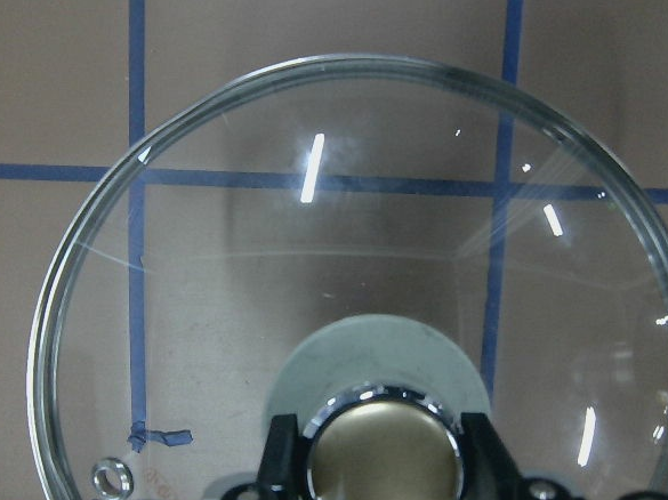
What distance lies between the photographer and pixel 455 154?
1.110 feet

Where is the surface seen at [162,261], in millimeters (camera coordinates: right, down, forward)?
(-112, 8, 347)

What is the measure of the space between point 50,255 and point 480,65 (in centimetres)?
30.2

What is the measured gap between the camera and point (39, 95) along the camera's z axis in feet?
1.096

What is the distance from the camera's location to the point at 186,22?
1.076 ft

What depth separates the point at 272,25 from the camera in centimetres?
32.8

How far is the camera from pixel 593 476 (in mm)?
366

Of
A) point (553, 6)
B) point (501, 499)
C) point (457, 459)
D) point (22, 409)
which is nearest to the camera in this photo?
point (501, 499)

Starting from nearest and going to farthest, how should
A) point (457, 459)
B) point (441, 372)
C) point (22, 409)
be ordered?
1. point (457, 459)
2. point (441, 372)
3. point (22, 409)

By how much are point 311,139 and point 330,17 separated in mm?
75

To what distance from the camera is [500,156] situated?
0.338 metres

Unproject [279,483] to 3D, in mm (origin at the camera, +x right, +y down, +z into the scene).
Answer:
(-12, 53, 120)

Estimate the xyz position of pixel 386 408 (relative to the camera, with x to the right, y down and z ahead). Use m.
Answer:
(0.015, 0.044, 0.146)

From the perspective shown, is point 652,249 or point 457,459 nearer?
point 457,459

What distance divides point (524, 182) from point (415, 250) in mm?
83

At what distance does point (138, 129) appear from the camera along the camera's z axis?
33.7cm

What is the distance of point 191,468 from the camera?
0.365 meters

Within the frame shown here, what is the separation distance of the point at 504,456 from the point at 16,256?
0.335m

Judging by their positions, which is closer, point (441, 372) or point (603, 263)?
point (441, 372)

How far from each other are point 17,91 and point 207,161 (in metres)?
0.126

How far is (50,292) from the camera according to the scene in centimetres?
18.9

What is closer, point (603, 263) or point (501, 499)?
point (501, 499)

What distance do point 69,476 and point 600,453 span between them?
33.4 centimetres
